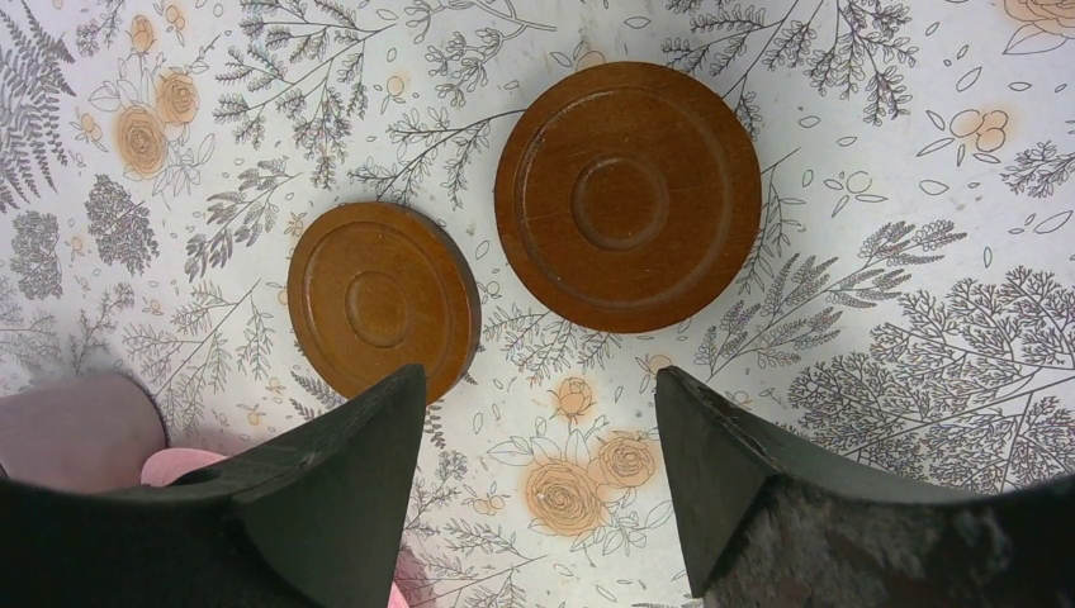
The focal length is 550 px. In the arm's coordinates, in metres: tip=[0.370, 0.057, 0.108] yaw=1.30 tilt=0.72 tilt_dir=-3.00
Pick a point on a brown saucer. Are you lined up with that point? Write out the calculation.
Brown saucer: at (629, 180)
Where the gripper would land, going straight down: (615, 306)
Gap right in the picture ≈ 0.004 m
Gap up in the picture ≈ 0.052 m
Picture right, in the arm's axes = (cos(yaw), sin(yaw)) = (cos(1.30), sin(1.30)) = (0.267, 0.964)
Picture up, in the arm's axes = (-sin(yaw), cos(yaw)) = (-0.964, 0.267)
Move = gap right × picture right + gap up × picture up = 0.004 × (0.267, 0.964) + 0.052 × (-0.964, 0.267) = (-0.049, 0.018) m
Target = tip + move = (0.370, 0.057) + (-0.049, 0.018) = (0.321, 0.075) m
Length of the move = √((-0.049)² + 0.018²) = 0.052 m
Lined up (within 0.02 m)? 0.052 ≥ 0.02, so no
